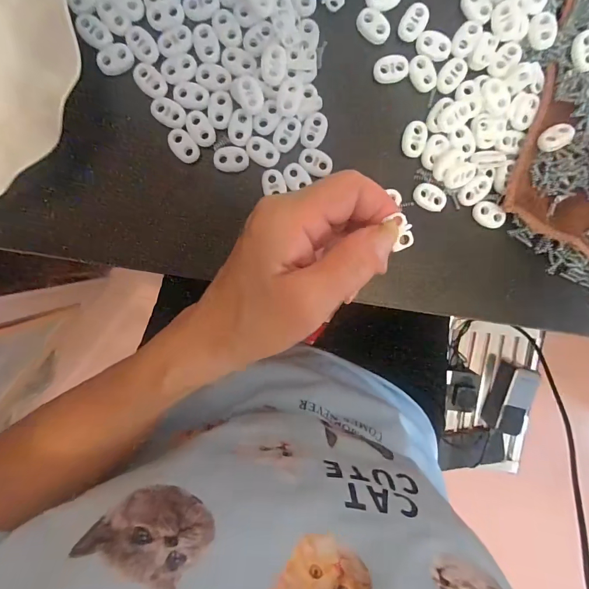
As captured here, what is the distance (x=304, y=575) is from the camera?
6.72 inches

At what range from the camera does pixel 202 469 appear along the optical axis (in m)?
0.215

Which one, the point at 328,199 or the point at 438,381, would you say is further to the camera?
the point at 438,381

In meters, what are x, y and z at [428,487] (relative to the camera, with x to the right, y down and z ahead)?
(0.088, 0.127, 0.239)

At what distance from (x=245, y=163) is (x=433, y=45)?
0.466ft

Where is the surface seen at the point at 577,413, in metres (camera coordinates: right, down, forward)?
(0.994, 0.419, 1.277)

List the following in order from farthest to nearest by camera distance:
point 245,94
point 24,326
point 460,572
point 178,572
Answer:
point 24,326, point 245,94, point 460,572, point 178,572

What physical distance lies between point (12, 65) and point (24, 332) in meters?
0.658

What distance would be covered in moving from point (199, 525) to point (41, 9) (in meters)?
0.302

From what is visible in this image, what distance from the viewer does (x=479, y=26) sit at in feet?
0.760

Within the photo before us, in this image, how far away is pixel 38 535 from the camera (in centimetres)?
17.6

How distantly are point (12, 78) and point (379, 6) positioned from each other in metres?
0.236

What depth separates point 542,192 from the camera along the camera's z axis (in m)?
0.247

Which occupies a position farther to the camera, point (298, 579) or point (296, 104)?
point (296, 104)

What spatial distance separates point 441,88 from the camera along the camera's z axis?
0.238m

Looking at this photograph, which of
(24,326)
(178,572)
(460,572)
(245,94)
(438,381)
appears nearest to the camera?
(178,572)

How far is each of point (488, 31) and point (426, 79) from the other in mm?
51

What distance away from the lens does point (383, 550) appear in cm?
18.3

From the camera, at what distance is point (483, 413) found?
72.3 cm

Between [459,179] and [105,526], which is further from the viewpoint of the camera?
[459,179]

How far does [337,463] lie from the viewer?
237 millimetres

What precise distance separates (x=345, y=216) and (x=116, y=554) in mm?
184

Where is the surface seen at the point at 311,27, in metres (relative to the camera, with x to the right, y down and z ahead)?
(0.010, -0.168, 0.229)
